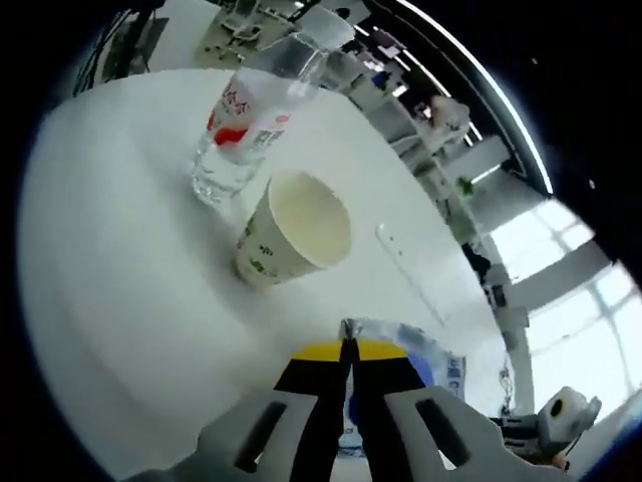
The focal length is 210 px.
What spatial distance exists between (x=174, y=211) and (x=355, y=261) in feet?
0.71

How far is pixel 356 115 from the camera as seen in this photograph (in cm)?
68.1

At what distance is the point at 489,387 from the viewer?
0.49m

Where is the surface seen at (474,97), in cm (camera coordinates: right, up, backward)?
(313.3, 355.9, -340.2)

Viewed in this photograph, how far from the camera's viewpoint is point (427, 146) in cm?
207.3

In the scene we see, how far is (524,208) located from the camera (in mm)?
3136

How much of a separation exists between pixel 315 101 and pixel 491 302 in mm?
2344

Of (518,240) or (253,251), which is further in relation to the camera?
(518,240)

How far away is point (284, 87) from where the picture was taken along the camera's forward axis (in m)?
0.09

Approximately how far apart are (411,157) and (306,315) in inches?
97.97

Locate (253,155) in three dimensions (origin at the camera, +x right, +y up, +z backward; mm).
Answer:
(-62, 64, -128)

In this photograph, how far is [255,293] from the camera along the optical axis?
6.35 inches

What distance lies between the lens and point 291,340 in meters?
0.16

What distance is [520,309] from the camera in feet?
4.97

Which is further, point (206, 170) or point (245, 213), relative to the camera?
point (245, 213)

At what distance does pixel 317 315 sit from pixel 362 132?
1.990 ft

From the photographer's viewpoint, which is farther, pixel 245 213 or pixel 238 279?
pixel 245 213

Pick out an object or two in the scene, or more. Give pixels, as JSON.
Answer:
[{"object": "bag", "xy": [421, 367]}]
